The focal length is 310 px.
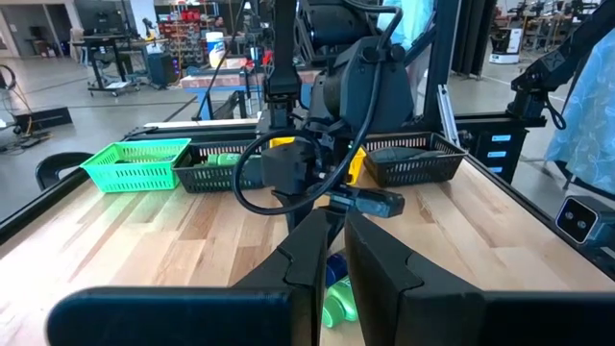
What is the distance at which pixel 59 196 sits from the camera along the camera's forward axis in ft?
1.696

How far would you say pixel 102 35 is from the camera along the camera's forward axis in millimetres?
4327

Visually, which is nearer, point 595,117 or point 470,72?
point 595,117

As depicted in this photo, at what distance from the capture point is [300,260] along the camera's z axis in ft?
0.226

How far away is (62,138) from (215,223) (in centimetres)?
388.3

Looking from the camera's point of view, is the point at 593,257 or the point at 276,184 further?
the point at 593,257

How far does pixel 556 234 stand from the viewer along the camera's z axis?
39.1 centimetres

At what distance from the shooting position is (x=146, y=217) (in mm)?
461

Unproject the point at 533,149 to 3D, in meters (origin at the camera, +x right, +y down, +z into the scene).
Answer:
(2.007, -0.235, 2.760)

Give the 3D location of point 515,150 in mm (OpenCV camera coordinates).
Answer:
(514, -63, 770)

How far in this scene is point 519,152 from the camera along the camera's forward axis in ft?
2.530

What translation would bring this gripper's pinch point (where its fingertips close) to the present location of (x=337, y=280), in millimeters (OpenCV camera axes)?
(18, 86, 203)

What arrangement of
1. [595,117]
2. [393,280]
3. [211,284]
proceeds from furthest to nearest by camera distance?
[595,117], [211,284], [393,280]

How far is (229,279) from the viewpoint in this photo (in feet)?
1.131

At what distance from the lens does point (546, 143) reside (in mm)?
2832

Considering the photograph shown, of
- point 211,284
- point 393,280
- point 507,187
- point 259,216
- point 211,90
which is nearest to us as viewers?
point 393,280

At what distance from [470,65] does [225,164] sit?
17.260ft

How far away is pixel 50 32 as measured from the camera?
4478 mm

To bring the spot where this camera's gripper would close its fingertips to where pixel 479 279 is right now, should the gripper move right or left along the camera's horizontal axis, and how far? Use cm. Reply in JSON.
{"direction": "right", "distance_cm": 17.2}

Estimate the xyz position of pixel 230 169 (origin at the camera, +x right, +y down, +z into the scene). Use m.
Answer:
(-0.127, -0.010, 0.498)

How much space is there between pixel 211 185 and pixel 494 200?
445mm

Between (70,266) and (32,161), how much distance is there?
342.0 cm

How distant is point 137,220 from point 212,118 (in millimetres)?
1470

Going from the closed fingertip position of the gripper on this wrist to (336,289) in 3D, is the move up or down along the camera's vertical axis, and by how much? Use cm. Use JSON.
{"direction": "down", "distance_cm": 8.9}

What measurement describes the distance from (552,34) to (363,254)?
597.5 cm

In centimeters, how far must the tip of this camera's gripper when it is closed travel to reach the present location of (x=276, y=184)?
20.4

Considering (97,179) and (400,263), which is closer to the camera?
(400,263)
